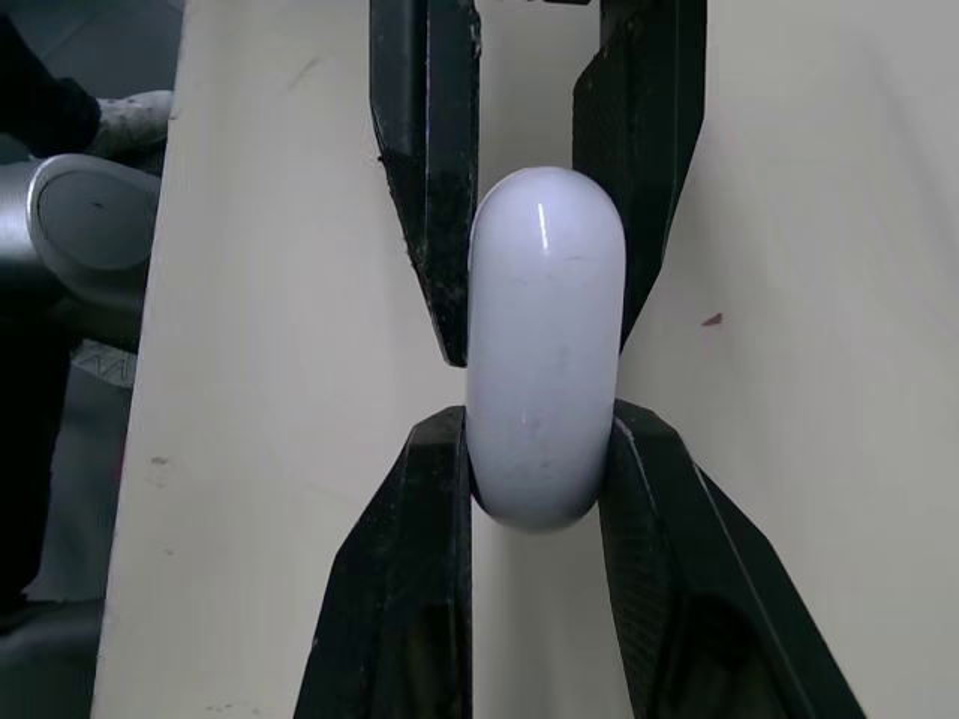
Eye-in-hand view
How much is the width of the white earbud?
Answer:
Approximately 2.0 centimetres.
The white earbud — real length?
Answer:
Approximately 4.9 centimetres.
